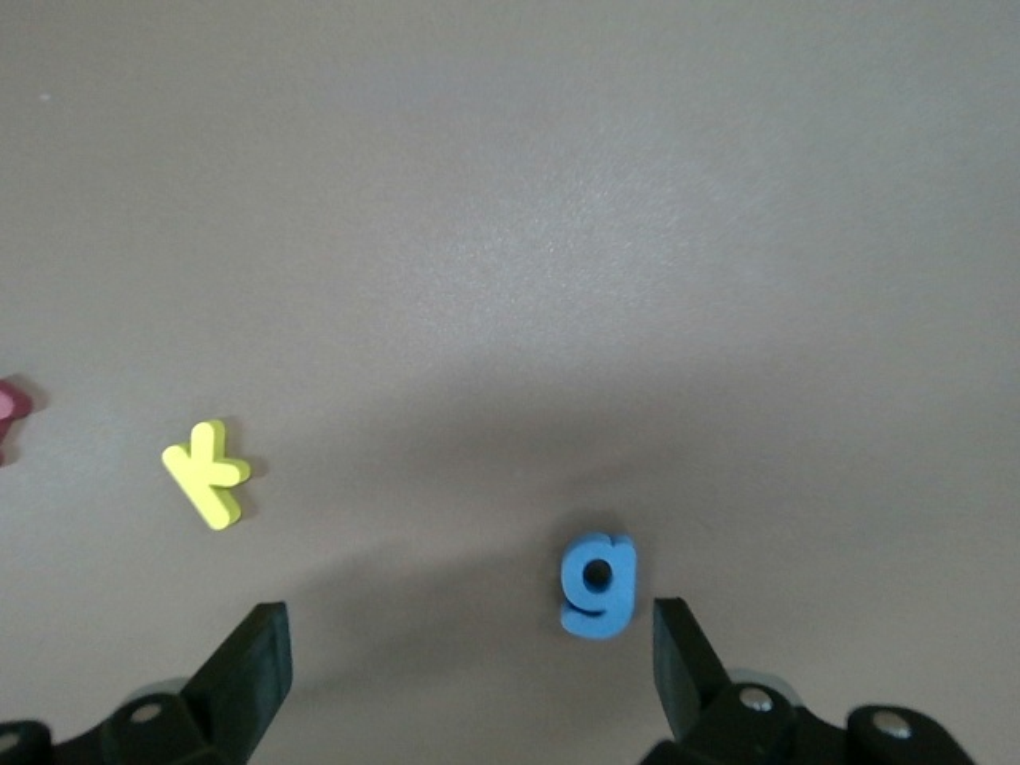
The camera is 8.0 inches above the work surface.
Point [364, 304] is 0.0 inches above the work surface.
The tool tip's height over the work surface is 1.8 inches.
